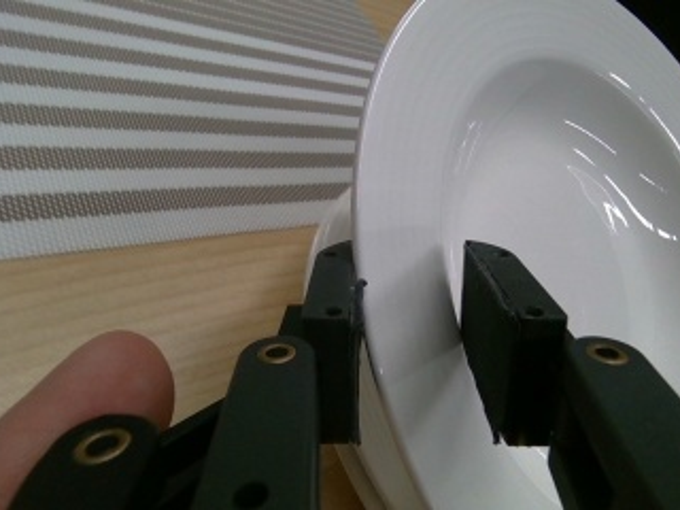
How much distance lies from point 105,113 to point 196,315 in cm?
10.2

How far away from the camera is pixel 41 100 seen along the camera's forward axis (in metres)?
0.193

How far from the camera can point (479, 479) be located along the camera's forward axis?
8.4cm

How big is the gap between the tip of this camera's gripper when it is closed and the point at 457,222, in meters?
0.030

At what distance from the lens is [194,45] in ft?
0.877

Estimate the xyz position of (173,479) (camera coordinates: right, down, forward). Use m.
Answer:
(-0.022, 0.029, 0.062)

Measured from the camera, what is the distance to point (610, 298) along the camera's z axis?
173 mm

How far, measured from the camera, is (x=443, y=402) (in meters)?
0.087

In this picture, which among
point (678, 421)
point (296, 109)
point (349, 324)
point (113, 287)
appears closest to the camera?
point (678, 421)

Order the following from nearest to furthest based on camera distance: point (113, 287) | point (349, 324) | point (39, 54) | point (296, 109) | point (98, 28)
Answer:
point (349, 324), point (113, 287), point (39, 54), point (98, 28), point (296, 109)

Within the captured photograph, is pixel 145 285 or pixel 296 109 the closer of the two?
pixel 145 285

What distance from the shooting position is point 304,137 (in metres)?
0.273

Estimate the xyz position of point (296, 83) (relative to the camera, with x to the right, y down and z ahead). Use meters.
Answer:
(-0.028, -0.111, 0.301)

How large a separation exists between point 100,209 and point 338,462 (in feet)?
0.424

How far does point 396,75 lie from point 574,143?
0.361 feet

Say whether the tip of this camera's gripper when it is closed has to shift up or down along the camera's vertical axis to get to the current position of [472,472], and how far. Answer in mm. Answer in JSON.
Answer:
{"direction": "down", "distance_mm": 33}

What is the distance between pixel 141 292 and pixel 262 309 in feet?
0.149

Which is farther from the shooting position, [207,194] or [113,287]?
[207,194]

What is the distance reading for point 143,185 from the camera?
0.195 meters

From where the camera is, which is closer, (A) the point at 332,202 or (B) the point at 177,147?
(B) the point at 177,147

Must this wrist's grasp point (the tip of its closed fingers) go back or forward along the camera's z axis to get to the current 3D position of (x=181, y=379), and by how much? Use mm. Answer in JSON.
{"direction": "forward", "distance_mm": 46}

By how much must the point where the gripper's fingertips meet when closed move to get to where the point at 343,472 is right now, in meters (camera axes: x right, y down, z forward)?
(-0.016, 0.072, 0.056)

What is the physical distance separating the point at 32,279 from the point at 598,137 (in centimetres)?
20.9

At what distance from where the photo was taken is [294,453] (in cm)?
5.2

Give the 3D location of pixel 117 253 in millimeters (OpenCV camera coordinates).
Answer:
(-80, 0, 173)

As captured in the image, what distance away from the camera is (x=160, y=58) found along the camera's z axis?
0.246 metres

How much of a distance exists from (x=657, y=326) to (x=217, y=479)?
19.2 centimetres
